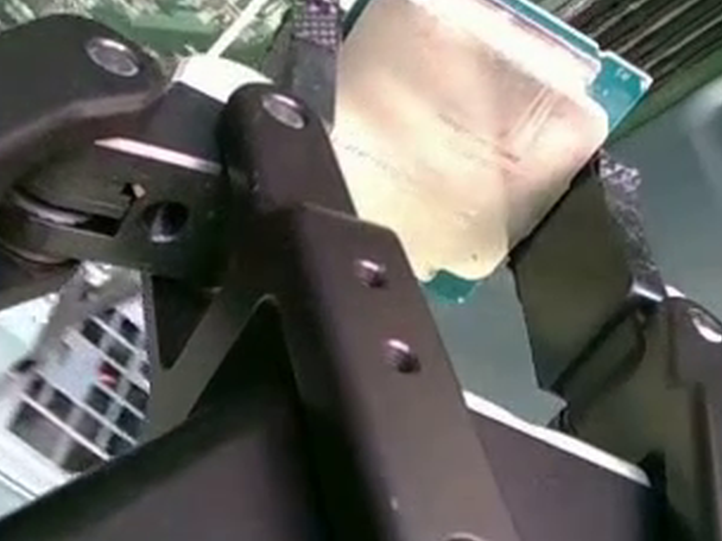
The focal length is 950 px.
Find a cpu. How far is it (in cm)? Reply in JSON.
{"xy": [485, 126], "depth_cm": 14.4}
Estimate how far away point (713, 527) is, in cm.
8.1
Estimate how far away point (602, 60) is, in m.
0.14
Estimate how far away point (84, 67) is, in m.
0.10
